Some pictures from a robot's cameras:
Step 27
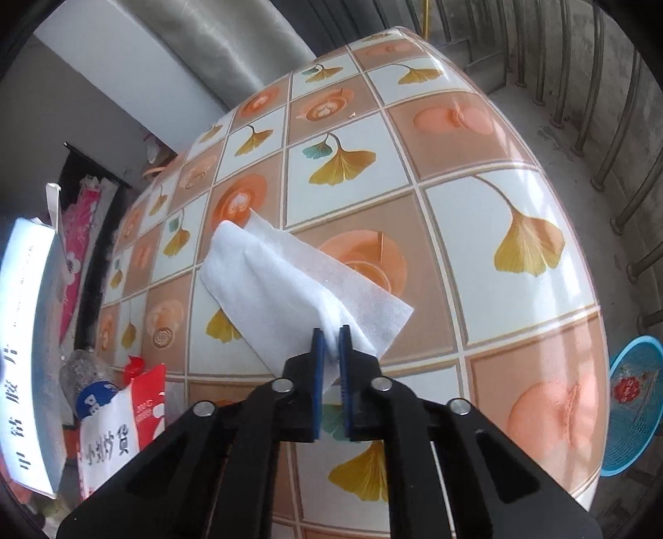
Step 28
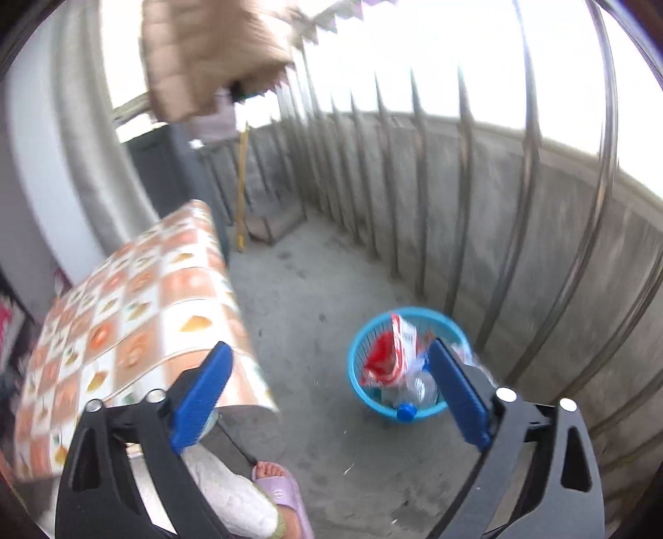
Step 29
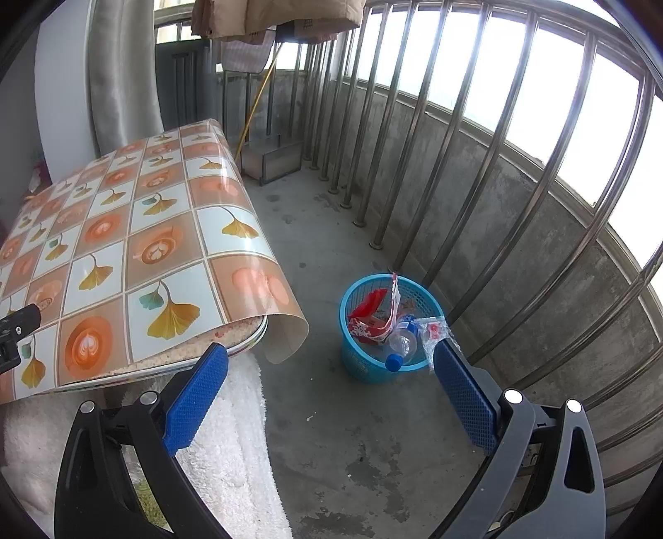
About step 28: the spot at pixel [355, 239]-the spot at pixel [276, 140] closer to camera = spot at pixel [355, 239]
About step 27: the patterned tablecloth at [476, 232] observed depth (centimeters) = 11.4
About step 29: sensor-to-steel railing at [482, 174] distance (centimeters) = 58.7
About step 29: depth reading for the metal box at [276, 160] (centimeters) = 129.2
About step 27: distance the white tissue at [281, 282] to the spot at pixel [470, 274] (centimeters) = 10.2
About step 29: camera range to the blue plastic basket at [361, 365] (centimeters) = 60.6
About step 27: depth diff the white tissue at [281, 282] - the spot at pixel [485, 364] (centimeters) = 5.5
